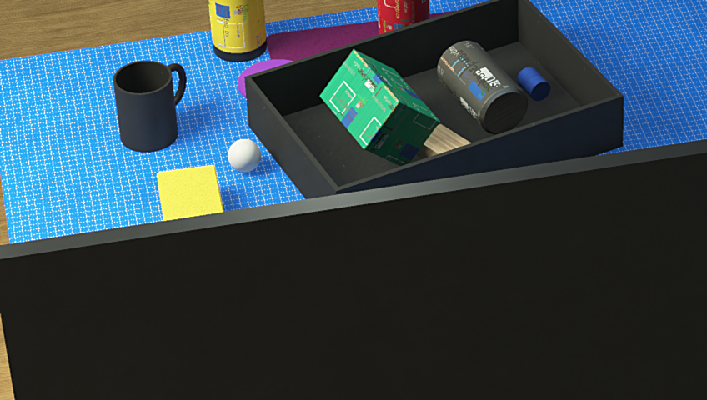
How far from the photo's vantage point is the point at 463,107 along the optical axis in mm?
3370

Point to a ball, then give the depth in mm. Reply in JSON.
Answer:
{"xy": [244, 155], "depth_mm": 3265}

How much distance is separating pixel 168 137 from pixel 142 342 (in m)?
0.804

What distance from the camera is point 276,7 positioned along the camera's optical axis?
4.760 m

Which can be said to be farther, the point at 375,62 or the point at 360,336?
the point at 375,62

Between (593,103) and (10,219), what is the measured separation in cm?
70.5

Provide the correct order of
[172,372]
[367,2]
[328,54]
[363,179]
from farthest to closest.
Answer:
[367,2]
[328,54]
[363,179]
[172,372]

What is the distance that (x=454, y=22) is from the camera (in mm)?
3411

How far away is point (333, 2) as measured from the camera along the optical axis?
4.763m

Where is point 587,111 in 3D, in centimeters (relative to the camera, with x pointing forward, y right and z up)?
(323.7, 27.7, 10.5)

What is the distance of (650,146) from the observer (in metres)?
3.294

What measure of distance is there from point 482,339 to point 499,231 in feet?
0.431

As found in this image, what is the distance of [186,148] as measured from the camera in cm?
333.5

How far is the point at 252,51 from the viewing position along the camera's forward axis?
3.468m

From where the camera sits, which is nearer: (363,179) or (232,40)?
(363,179)

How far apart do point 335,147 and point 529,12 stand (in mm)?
312

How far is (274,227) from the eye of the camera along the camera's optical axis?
98.57 inches

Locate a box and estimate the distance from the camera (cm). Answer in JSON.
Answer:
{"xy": [379, 108], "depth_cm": 323.2}

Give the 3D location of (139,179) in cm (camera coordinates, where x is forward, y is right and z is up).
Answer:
(329.0, -25.8, 2.5)
